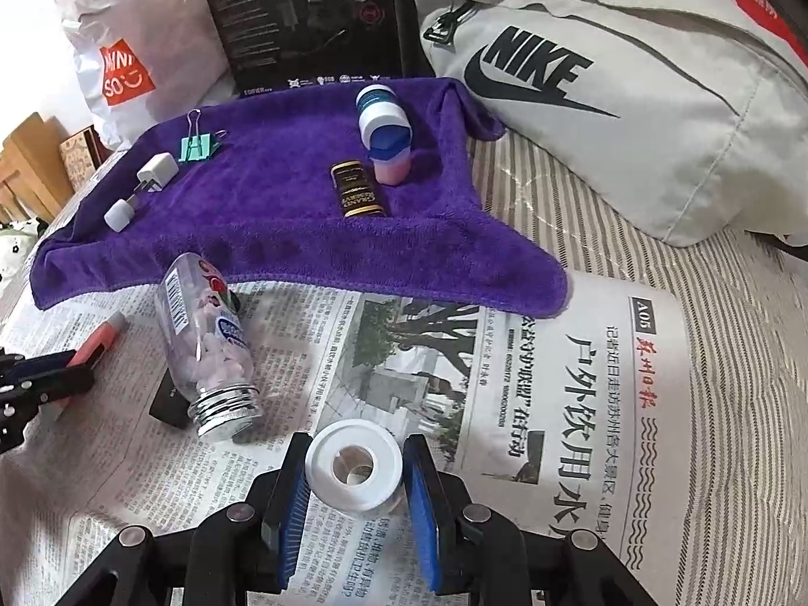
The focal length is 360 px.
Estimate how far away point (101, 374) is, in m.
0.185
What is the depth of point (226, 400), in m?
0.130
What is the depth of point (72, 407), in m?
0.175
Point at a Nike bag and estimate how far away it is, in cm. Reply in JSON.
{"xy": [610, 103], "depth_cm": 13.6}
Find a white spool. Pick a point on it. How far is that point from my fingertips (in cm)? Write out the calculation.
Where the fingertips would meet: pixel (361, 451), depth ≈ 12.9 cm
White spool: pixel (352, 460), depth ≈ 10.7 cm
Forward = object depth - fingertip depth = 10.7 - 12.9 = -2.2 cm
Right of the fingertips ≈ -0.3 cm
Down from the fingertips ≈ -0.3 cm
Total distance = √(forward² + right² + down²) = √((-2.2)² + (-0.3)² + (-0.3)²) = 2.2 cm
